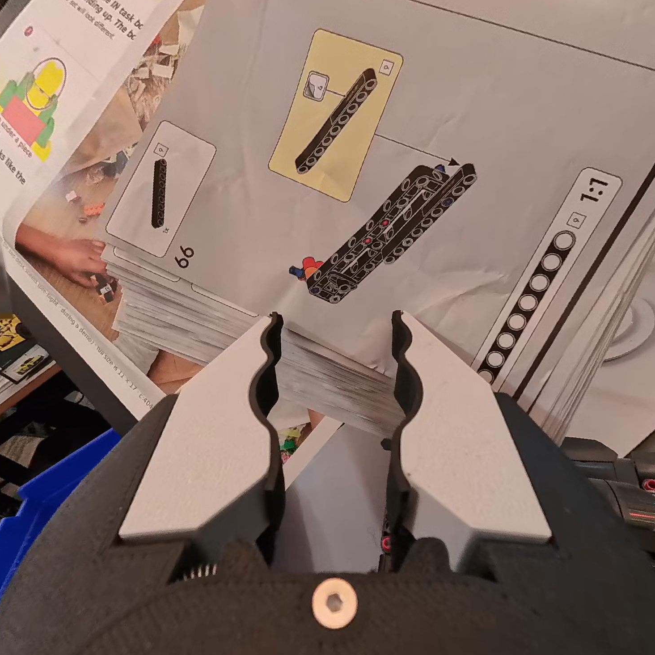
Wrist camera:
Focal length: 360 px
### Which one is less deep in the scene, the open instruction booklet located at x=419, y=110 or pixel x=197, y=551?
pixel x=197, y=551

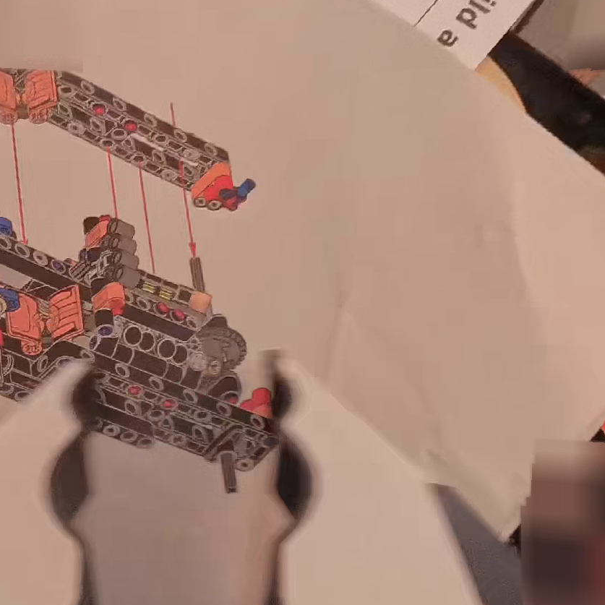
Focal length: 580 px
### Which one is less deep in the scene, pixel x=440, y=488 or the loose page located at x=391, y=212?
pixel x=440, y=488

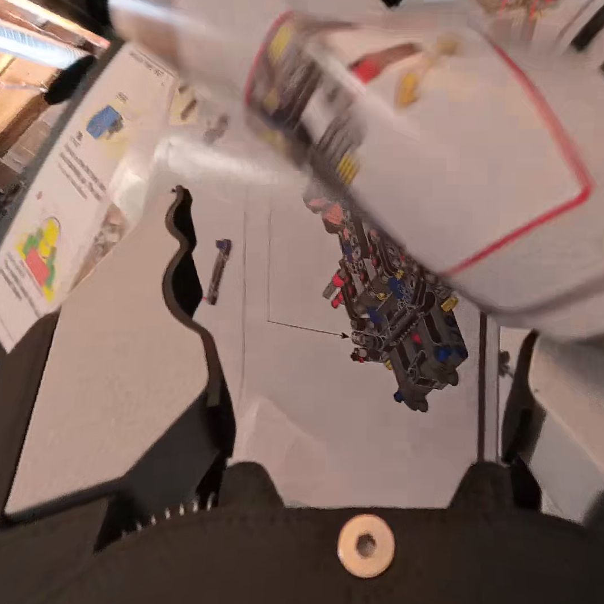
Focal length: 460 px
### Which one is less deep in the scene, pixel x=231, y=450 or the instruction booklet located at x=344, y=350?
pixel x=231, y=450

